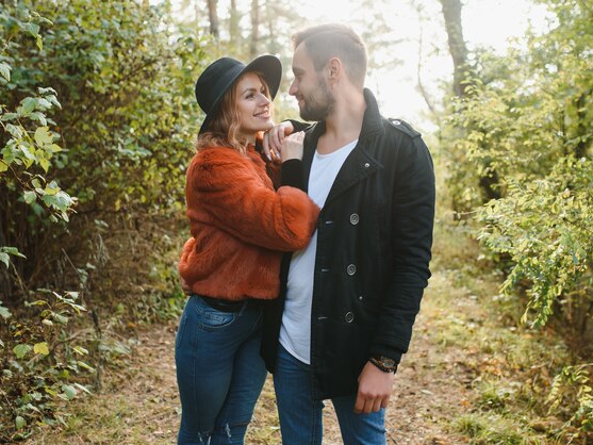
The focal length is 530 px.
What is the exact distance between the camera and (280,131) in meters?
2.27

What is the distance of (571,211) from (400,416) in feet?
7.18

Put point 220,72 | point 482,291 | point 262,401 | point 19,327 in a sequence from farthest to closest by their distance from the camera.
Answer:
point 482,291 > point 262,401 > point 19,327 > point 220,72

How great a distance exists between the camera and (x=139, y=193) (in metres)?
5.32

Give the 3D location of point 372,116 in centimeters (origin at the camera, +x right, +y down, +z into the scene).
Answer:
(29, -40, 200)

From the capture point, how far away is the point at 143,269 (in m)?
5.74

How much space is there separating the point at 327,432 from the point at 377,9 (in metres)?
14.5

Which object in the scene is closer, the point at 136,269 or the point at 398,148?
the point at 398,148

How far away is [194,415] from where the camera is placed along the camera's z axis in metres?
2.25

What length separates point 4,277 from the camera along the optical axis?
14.0 feet

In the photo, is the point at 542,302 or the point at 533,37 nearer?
the point at 542,302

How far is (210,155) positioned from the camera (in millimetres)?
2126

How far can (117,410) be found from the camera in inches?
156

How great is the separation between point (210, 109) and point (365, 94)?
67cm

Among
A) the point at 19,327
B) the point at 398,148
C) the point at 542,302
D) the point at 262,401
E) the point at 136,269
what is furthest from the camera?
the point at 136,269

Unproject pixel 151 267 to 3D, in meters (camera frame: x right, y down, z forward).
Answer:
(-1.59, 0.50, 5.75)

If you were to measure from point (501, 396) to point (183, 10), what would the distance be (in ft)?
45.2

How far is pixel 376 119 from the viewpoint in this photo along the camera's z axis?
1.99m

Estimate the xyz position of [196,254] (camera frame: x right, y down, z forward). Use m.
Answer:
(-0.42, 0.14, 2.22)

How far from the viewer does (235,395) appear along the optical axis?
227cm

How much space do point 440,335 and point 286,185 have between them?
182 inches

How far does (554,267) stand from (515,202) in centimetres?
64

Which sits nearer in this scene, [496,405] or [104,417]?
[104,417]
